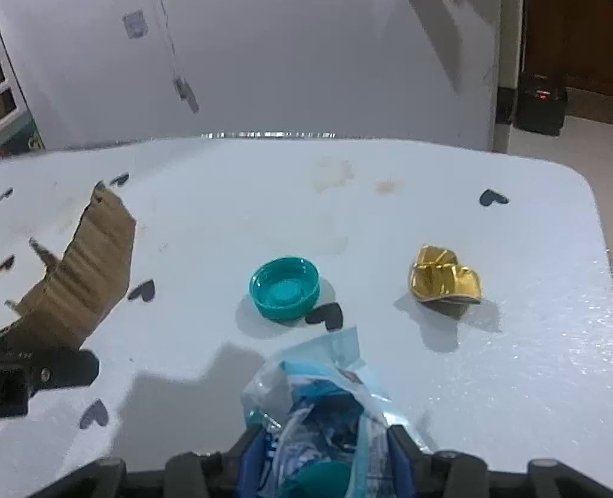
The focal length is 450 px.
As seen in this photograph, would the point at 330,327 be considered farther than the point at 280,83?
No

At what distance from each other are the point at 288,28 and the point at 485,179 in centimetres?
48.1

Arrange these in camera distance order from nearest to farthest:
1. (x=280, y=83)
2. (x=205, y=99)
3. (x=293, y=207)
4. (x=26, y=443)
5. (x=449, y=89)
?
(x=26, y=443)
(x=293, y=207)
(x=449, y=89)
(x=280, y=83)
(x=205, y=99)

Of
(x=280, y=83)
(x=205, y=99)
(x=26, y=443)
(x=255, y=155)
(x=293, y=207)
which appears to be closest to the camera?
(x=26, y=443)

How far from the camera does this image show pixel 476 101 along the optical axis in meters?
0.678

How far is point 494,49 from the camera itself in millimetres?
610

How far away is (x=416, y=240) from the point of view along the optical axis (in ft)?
1.141

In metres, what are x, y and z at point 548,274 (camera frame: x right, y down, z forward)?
(0.180, 0.013, 0.298)

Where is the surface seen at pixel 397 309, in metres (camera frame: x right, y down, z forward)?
(0.062, 0.041, 0.297)

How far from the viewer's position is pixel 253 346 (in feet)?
0.962

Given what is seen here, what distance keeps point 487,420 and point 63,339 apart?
8.94 inches

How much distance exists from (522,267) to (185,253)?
27.9cm

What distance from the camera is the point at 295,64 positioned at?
0.747 metres

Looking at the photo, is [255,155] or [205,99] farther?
[205,99]

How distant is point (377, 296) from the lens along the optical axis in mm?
309

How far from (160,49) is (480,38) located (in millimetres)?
597

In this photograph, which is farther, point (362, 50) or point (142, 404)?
point (362, 50)

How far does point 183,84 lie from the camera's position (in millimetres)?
852

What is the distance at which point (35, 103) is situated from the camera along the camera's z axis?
1012 mm

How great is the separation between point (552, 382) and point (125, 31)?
948 millimetres

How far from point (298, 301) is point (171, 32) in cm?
70.9

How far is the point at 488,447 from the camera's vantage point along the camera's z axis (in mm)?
211

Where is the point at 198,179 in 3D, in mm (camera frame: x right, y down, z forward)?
(-118, -79, 477)
